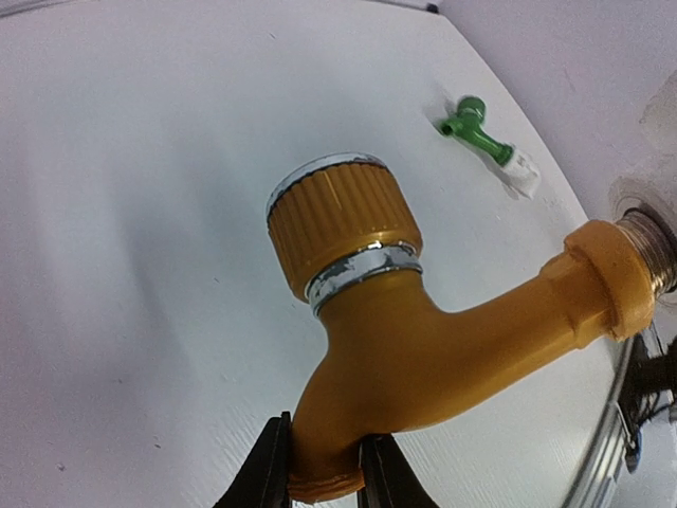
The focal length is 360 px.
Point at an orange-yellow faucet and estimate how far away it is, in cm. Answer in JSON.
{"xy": [405, 365], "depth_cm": 7.2}
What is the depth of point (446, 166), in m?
0.371
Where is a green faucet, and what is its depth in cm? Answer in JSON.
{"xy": [463, 124], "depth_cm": 39.0}
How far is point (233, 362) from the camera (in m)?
0.198
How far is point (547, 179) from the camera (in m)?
0.509
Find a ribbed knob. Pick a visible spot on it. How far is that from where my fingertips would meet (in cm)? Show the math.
Where the fingertips would meet: pixel (330, 430), depth ~ 9.4 cm
Ribbed knob: pixel (340, 205), depth ~ 8.1 cm
Ahead = object depth - fingertip depth = 8.1 - 9.4 = -1.3 cm
Right of the fingertips ~ 0.2 cm
Down from the fingertips ~ -6.1 cm
Total distance = sqrt(ahead**2 + right**2 + down**2) = sqrt((-1.3)**2 + 0.2**2 + (-6.1)**2) = 6.2 cm
